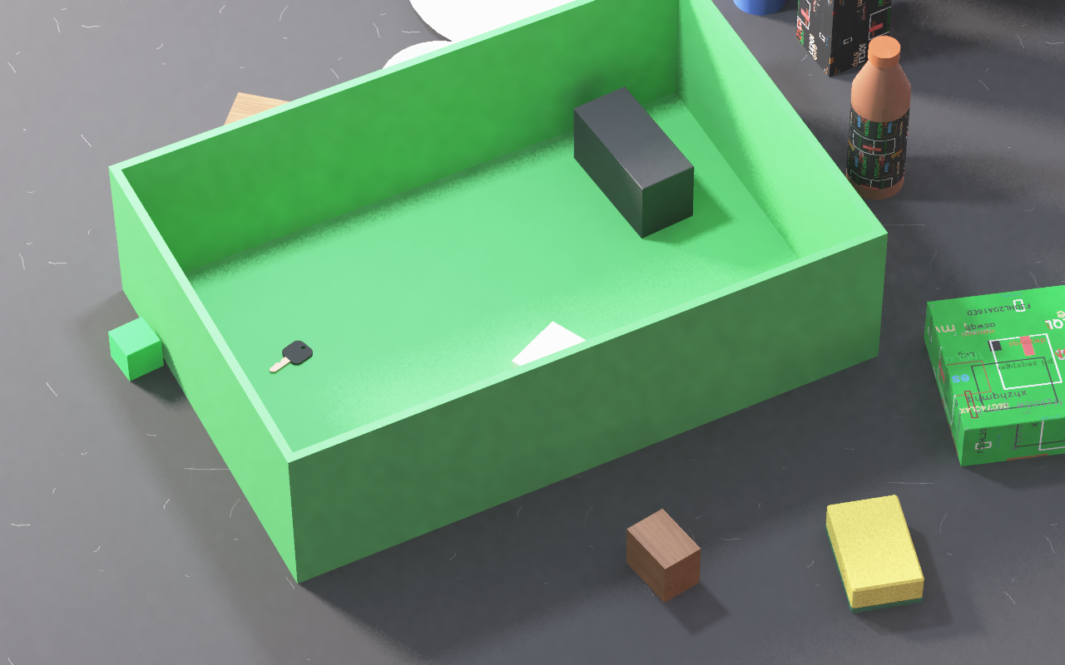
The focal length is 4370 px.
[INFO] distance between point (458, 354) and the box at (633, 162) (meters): 0.26
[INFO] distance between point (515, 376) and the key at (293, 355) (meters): 0.32
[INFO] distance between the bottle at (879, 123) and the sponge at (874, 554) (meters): 0.47
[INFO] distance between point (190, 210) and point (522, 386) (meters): 0.43
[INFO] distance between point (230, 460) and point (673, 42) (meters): 0.64
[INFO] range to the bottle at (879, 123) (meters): 4.16
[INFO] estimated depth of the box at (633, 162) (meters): 4.17
